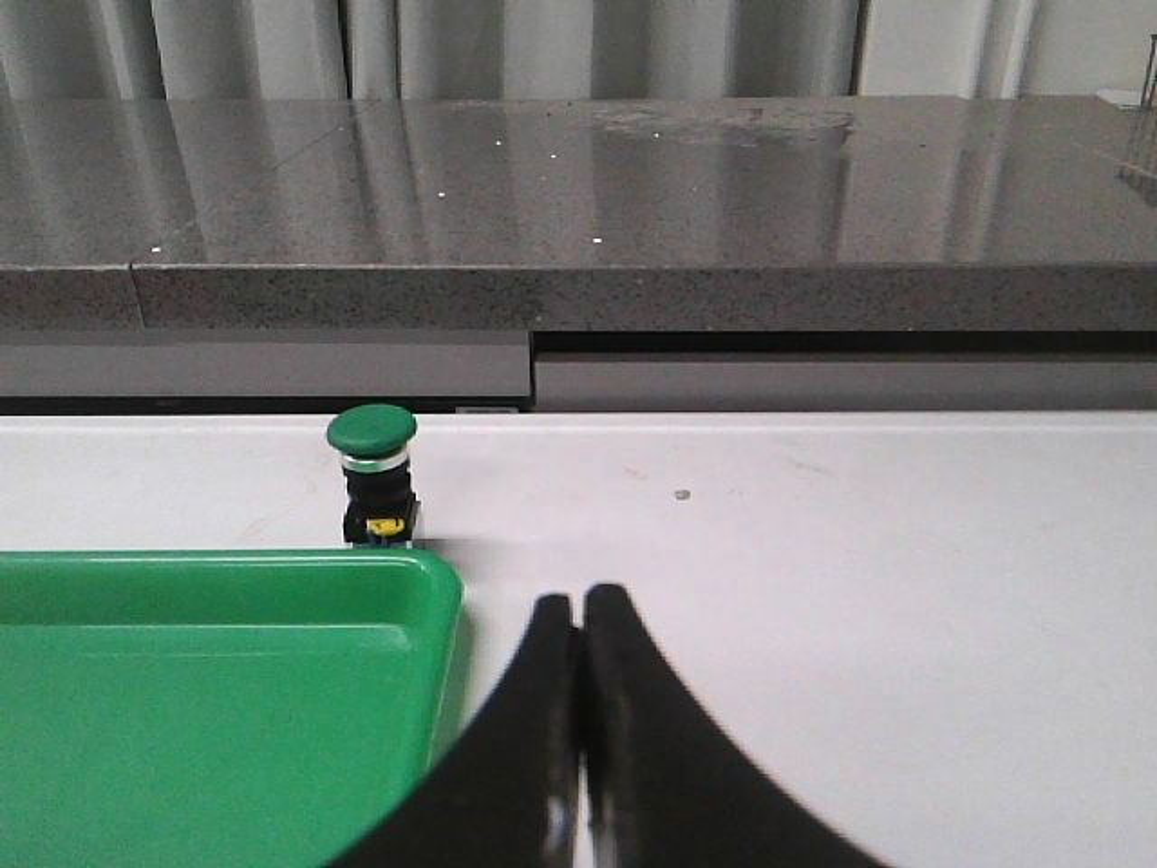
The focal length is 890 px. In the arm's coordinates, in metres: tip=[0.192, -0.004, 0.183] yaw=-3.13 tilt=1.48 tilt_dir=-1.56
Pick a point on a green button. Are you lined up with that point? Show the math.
Green button: pixel (371, 429)
Where the gripper would land if it went straight down: below the picture
Gap right in the picture ≈ -0.093 m
Gap up in the picture ≈ 0.251 m
Picture right, in the arm's axes = (cos(yaw), sin(yaw)) = (cos(-3.13), sin(-3.13)) = (-1.000, -0.012)
Picture up, in the arm's axes = (-sin(yaw), cos(yaw)) = (0.012, -1.000)
Move = gap right · picture right + gap up · picture up = -0.093 · (-1.000, -0.012) + 0.251 · (0.012, -1.000) = (0.096, -0.250) m
Goal = tip + move = (0.192, -0.004) + (0.096, -0.250) = (0.288, -0.254) m
Distance to move = √(0.096² + (-0.250)²) = 0.268 m
Lined up (within 0.02 m)? 0.268 ≥ 0.02, so no
